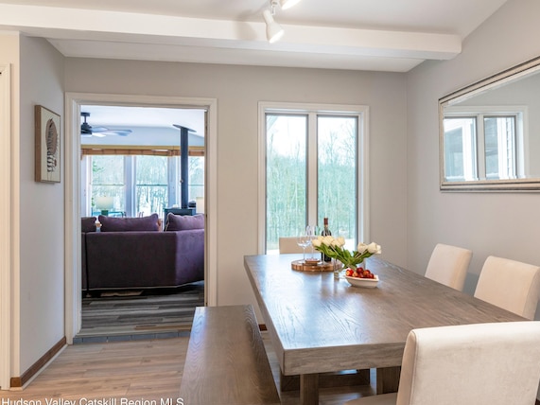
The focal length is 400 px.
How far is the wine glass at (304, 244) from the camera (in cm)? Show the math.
Opposite edges: (302, 232), (311, 258)
Physical span: about 17.7 cm
Apparent span = sqrt((311 - 302)^2 + (258 - 232)^2) = 28 px
Distance from the camera = focal length * physical span / apparent span = 400 * 17.7 / 28 = 252.9 cm
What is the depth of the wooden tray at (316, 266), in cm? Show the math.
Opposite edges: (290, 265), (342, 268)
Physical span: about 32.4 cm
Apparent span = sqrt((342 - 290)^2 + (268 - 265)^2) = 52 px
Distance from the camera = focal length * physical span / apparent span = 400 * 32.4 / 52 = 249.2 cm
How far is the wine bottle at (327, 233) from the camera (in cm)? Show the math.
Opposite edges: (326, 217), (326, 262)
Physical span: about 29.7 cm
Apparent span = 262 - 217 = 45 px
Distance from the camera = focal length * physical span / apparent span = 400 * 29.7 / 45 = 264.0 cm
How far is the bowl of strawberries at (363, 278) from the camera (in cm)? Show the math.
Opposite edges: (344, 275), (378, 279)
Physical span: about 17.6 cm
Apparent span = sqrt((378 - 344)^2 + (279 - 275)^2) = 34 px
Distance from the camera = focal length * physical span / apparent span = 400 * 17.6 / 34 = 207.1 cm
